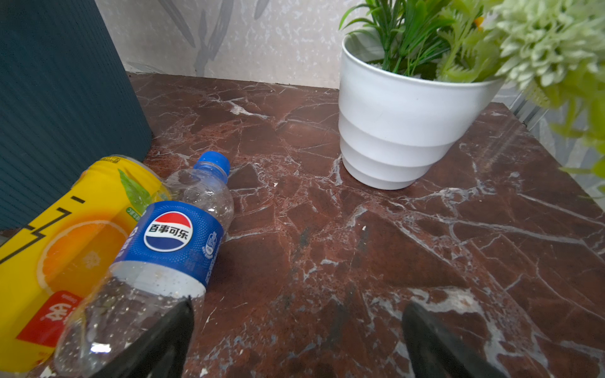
- yellow bottle position in the image: (x=65, y=235)
- depth reading for pixel (x=521, y=168): 257 millimetres
- the white flower pot located at (x=399, y=130) distance from viewpoint: 165 millimetres
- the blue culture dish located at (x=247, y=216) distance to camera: no blue culture dish in this image
